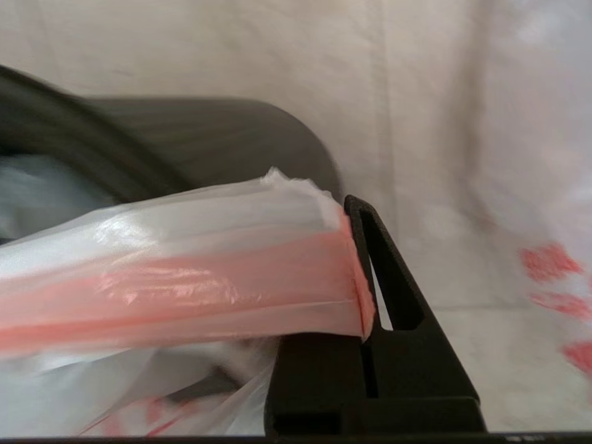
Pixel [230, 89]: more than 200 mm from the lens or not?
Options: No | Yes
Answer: Yes
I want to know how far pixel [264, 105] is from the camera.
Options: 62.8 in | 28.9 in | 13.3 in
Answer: 13.3 in
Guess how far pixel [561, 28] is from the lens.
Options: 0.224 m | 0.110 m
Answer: 0.224 m
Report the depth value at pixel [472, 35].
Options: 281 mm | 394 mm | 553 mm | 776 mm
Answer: 281 mm
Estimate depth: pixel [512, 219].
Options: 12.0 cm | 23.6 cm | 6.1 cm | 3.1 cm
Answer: 23.6 cm
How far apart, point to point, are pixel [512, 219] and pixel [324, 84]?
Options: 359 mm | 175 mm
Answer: 175 mm
